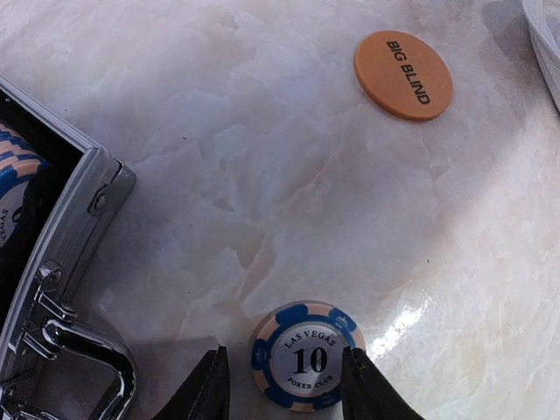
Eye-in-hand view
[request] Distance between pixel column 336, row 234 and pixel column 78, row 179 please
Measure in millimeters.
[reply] Close to 85 millimeters.
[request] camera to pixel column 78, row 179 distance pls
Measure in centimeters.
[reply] Approximately 7.2 centimeters.
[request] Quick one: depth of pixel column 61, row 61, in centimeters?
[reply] Roughly 11.4 centimeters.
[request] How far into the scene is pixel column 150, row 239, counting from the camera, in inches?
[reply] Close to 4.1 inches.
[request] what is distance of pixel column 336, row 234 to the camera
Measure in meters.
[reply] Pixel column 336, row 234 sits about 0.108 meters away.
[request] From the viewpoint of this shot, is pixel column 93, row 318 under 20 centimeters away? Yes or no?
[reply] Yes.
